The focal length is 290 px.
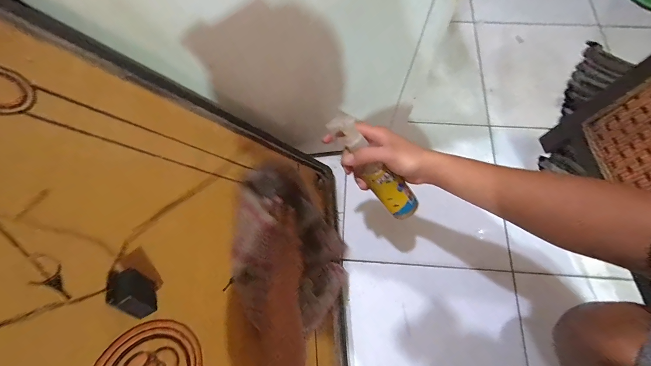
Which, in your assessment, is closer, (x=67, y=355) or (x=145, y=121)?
(x=67, y=355)

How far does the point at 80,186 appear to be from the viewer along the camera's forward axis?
32.7 centimetres

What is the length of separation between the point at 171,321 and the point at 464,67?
0.959 metres

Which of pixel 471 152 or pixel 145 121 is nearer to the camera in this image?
pixel 145 121

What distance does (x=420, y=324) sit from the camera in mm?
629

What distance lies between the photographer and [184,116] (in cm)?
44.3

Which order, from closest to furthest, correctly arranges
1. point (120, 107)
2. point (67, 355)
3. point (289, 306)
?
point (67, 355), point (120, 107), point (289, 306)

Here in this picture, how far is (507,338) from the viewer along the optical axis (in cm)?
61.7

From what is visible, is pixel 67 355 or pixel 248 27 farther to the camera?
pixel 248 27

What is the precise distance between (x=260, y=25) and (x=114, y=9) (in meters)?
0.211

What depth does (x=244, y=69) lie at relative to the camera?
536mm

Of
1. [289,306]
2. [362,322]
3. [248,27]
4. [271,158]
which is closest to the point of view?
[289,306]

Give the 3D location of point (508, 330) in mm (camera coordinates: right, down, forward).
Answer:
(399, 323, 623)

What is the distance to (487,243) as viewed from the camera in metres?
0.687

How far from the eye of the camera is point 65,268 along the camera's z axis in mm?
296

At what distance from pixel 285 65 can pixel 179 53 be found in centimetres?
18.1

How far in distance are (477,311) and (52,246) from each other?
74.5 cm

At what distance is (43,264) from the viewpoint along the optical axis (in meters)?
0.283

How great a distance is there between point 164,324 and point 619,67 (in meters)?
1.296

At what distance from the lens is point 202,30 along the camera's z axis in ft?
1.292

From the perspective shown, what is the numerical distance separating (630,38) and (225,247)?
53.62 inches

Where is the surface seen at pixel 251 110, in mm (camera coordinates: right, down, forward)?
(-148, -146, 574)

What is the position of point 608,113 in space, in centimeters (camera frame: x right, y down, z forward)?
(60.1, -14.7, 60.7)
